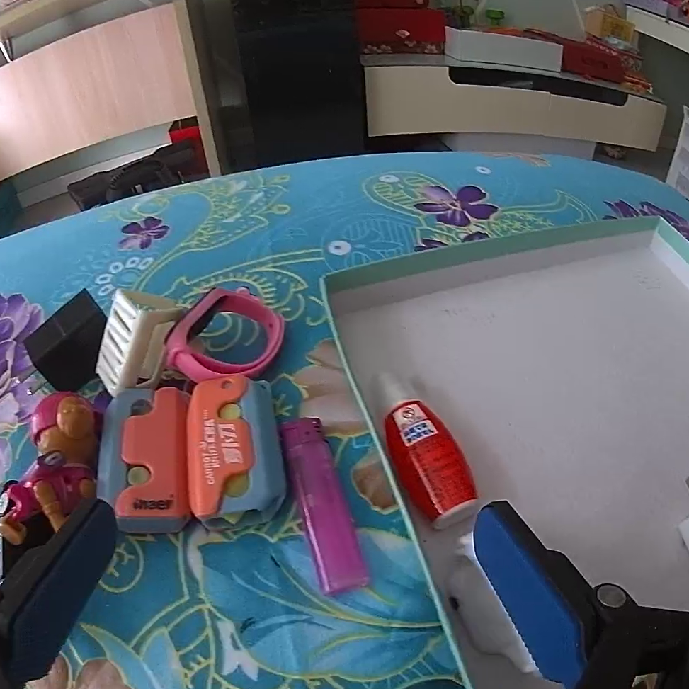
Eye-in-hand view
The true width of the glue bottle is 2.7 centimeters.
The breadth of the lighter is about 2.0 centimeters.
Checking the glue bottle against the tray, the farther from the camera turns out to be the tray.
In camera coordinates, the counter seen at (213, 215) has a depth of 32.1 centimeters.
